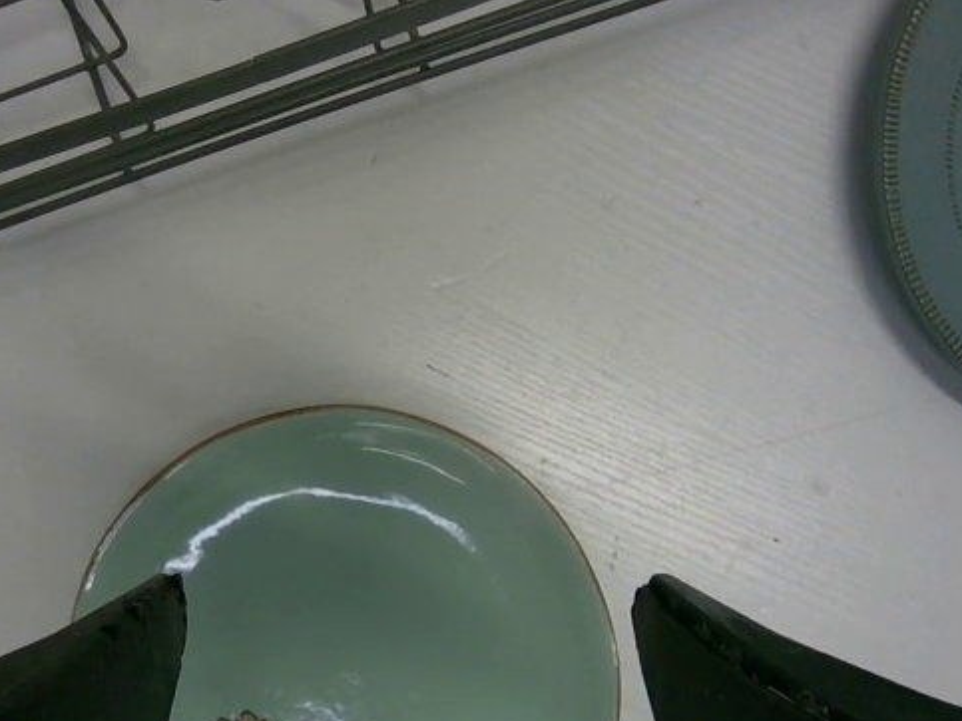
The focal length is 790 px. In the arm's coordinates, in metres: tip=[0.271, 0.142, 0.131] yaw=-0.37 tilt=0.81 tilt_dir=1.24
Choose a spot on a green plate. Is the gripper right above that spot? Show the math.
Green plate: pixel (397, 710)
Going straight down, the gripper lands at: (427, 518)
Offset right in the image ≈ -0.012 m
Offset up in the image ≈ -0.073 m
Image right, in the arm's axes = (cos(yaw), sin(yaw)) = (cos(-0.37), sin(-0.37)) = (0.932, -0.362)
Image up, in the arm's axes = (-sin(yaw), cos(yaw)) = (0.362, 0.932)
Move = offset right × image right + offset up × image up = -0.012 × (0.932, -0.362) + (-0.073) × (0.362, 0.932) = (-0.038, -0.064) m
Target = tip + move = (0.271, 0.142) + (-0.038, -0.064) = (0.233, 0.078) m
Length of the move = √((-0.038)² + (-0.064)²) = 0.074 m
Lined up (within 0.02 m)? 0.074 ≥ 0.02, so no
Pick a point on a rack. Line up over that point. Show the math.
Rack: pixel (473, 32)
Going straight down, the gripper lands at: (427, 518)
Offset right in the image ≈ 0.018 m
Offset up in the image ≈ 0.174 m
Image right, in the arm's axes = (cos(yaw), sin(yaw)) = (cos(-0.37), sin(-0.37)) = (0.932, -0.362)
Image up, in the arm's axes = (-sin(yaw), cos(yaw)) = (0.362, 0.932)
Move = offset right × image right + offset up × image up = 0.018 × (0.932, -0.362) + 0.174 × (0.362, 0.932) = (0.080, 0.156) m
Target = tip + move = (0.271, 0.142) + (0.080, 0.156) = (0.351, 0.298) m
Length of the move = √(0.080² + 0.156²) = 0.175 m
Lined up already (within 0.02 m)? 0.175 ≥ 0.02, so no
